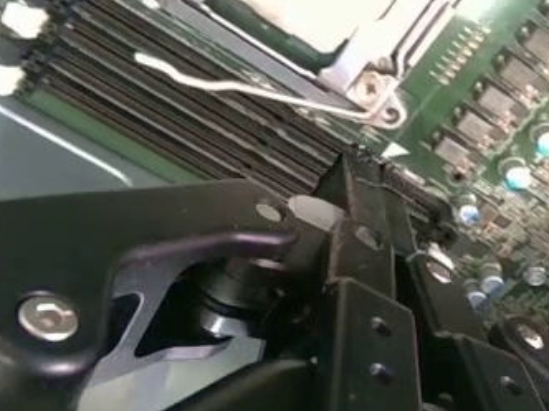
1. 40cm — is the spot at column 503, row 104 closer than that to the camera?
Yes.
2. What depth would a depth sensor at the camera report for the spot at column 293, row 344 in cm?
Roughly 10cm.
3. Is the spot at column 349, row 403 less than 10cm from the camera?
Yes.
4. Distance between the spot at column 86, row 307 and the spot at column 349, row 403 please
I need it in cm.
Roughly 3cm.
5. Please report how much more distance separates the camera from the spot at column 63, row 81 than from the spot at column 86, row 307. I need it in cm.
Roughly 14cm.
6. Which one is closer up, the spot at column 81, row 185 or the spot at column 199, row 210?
The spot at column 199, row 210.
